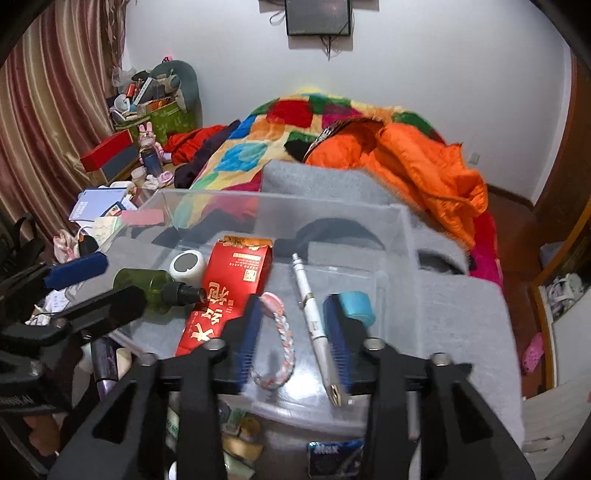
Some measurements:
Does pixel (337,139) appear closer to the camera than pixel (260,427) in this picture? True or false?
false
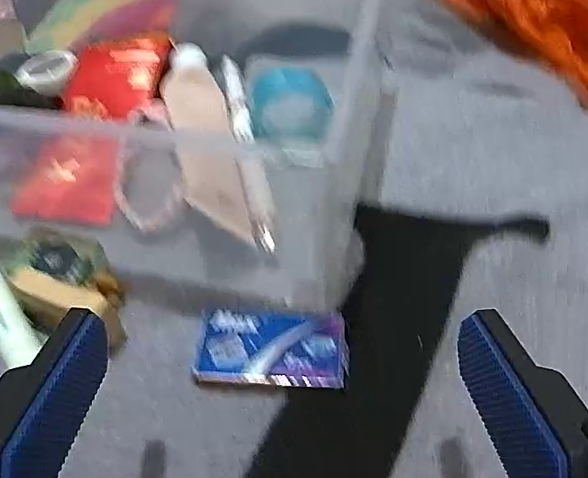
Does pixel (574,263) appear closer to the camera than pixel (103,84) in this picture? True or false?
true
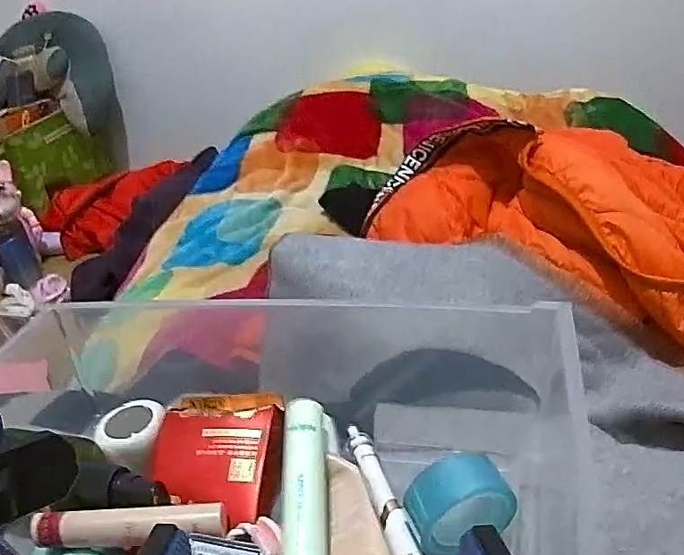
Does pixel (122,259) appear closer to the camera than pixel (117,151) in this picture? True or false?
true
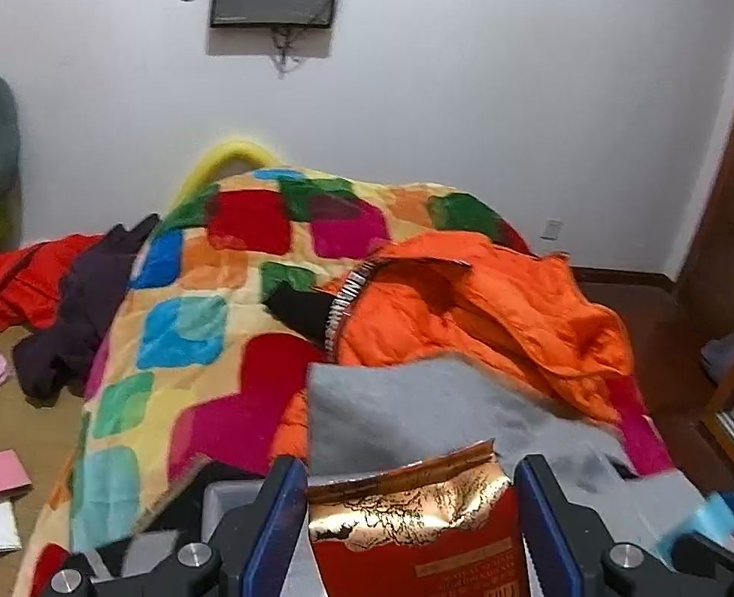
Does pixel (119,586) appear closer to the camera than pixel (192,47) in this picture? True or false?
true
